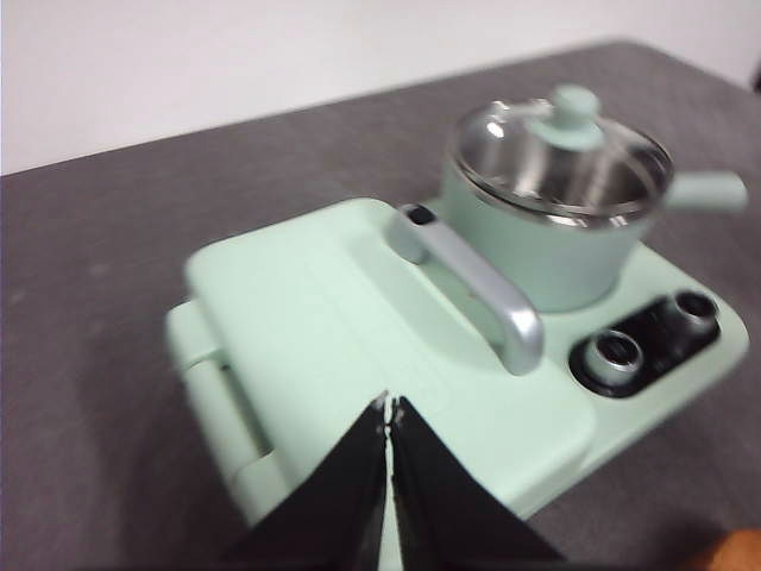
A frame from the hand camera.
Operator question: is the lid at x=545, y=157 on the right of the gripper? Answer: Yes.
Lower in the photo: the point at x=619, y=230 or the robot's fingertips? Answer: The robot's fingertips.
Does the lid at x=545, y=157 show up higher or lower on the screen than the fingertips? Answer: Higher.
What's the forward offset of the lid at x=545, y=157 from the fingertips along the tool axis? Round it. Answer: 29 centimeters.
